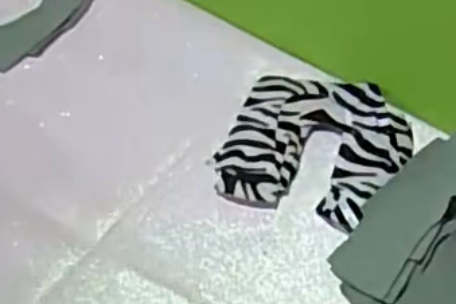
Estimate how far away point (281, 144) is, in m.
0.69
